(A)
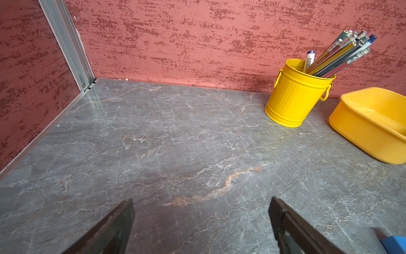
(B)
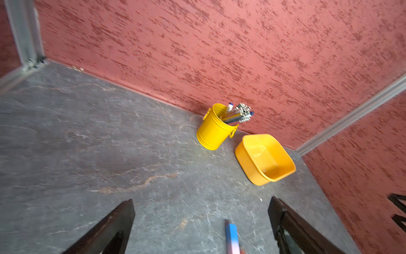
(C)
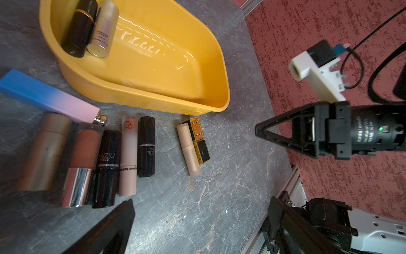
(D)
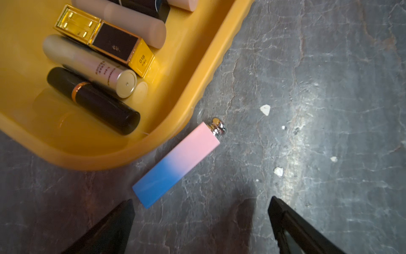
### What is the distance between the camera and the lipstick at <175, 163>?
10.3 centimetres

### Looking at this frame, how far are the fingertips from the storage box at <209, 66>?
8.2 centimetres

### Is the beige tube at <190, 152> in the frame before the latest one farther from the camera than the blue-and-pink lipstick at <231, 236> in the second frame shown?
no

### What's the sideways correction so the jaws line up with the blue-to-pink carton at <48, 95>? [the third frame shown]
left by 14.5 centimetres

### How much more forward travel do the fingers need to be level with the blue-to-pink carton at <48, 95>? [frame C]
7.1 centimetres

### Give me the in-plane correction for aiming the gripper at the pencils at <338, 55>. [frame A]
right by 21.8 centimetres and up by 8.0 centimetres

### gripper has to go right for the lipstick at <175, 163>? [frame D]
no

